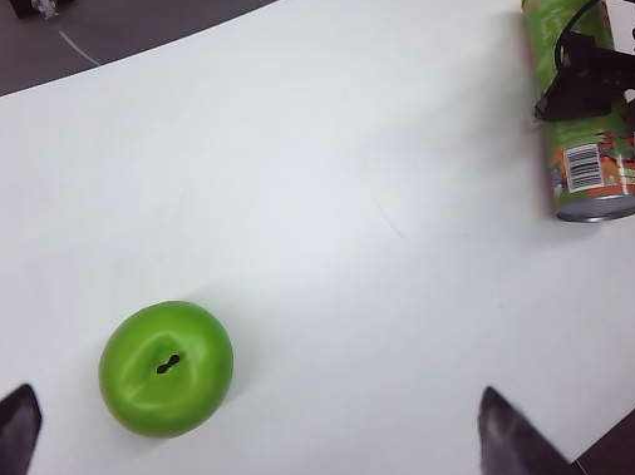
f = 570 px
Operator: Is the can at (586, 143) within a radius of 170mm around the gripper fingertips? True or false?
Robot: False.
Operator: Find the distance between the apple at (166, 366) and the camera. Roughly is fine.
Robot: ~334mm.
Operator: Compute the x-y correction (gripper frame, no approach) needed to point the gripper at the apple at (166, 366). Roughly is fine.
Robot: Left 77mm, then down 179mm.
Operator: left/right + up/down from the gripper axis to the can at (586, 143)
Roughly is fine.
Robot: Right 213mm, then down 105mm.
